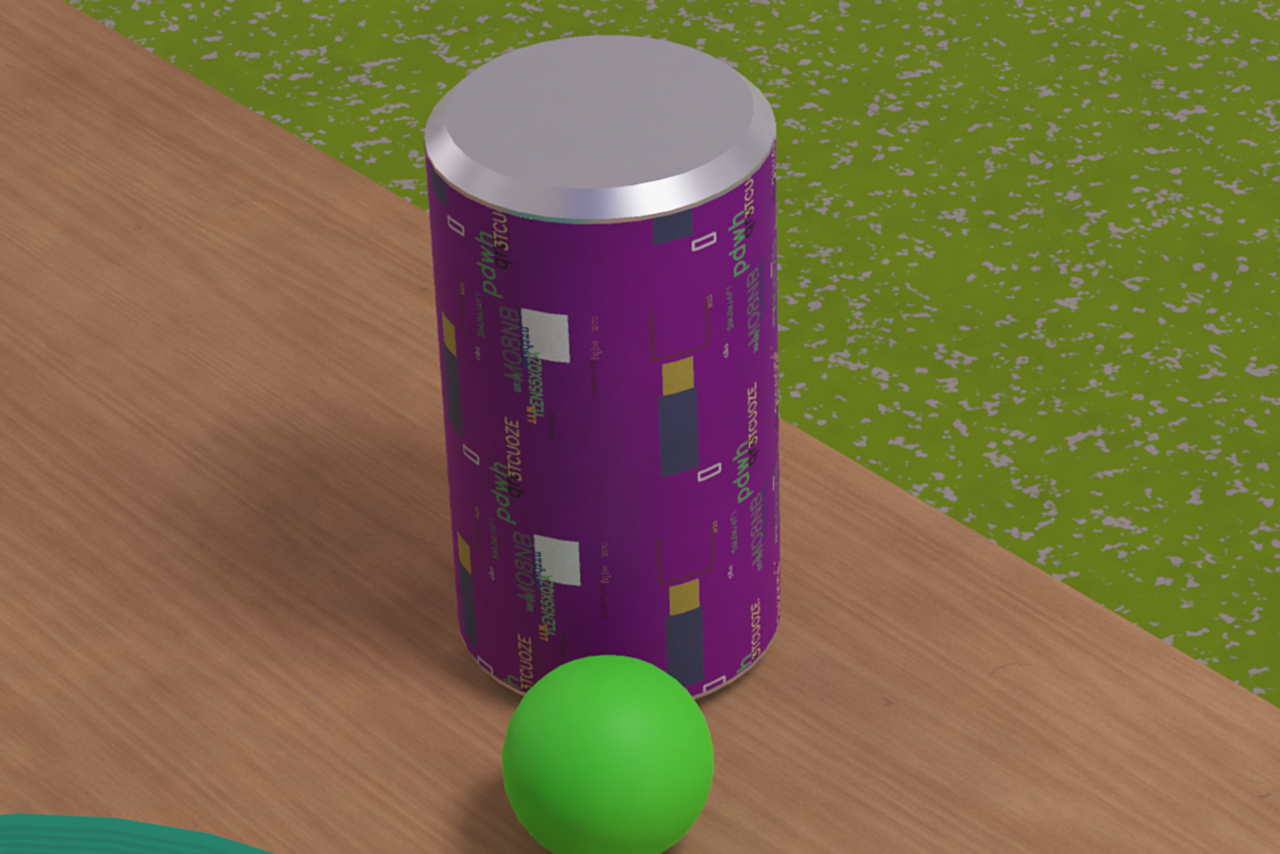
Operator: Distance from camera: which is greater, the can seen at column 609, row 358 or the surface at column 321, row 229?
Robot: The farther one is the surface at column 321, row 229.
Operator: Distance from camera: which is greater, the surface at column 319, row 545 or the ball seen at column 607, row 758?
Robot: The farther one is the surface at column 319, row 545.
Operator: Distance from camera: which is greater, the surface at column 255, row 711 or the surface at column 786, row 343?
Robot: The farther one is the surface at column 786, row 343.
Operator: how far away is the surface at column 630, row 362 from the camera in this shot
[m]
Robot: Somewhere near 0.700 m.
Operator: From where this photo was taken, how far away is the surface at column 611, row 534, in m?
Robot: That's 0.722 m.
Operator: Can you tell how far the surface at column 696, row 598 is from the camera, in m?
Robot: Maybe 0.736 m.
